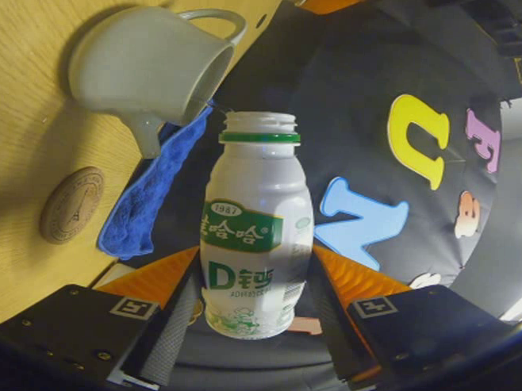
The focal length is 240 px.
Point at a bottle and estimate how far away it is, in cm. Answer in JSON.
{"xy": [257, 224], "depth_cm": 10.1}
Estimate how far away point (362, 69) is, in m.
0.486
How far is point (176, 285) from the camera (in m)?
0.097
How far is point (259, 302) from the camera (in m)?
0.109
